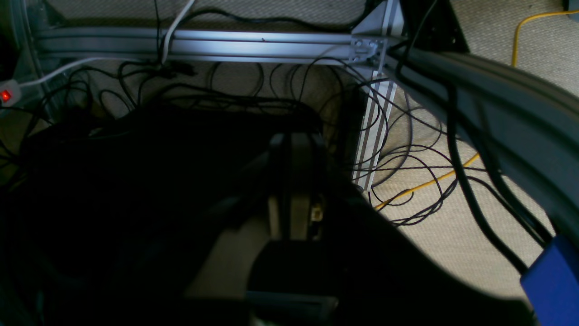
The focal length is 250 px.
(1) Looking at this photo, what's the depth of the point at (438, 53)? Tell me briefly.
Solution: 30.7 cm or so.
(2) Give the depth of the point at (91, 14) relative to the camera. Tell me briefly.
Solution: I'd estimate 52.6 cm.
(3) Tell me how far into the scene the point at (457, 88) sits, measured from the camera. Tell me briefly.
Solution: Depth: 24.2 cm.
